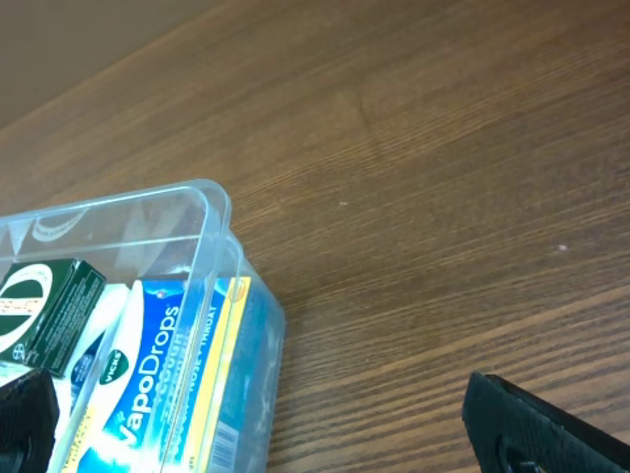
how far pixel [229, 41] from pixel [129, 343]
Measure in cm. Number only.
37.0
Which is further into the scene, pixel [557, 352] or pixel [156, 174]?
pixel [156, 174]
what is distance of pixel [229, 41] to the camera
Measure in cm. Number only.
46.6
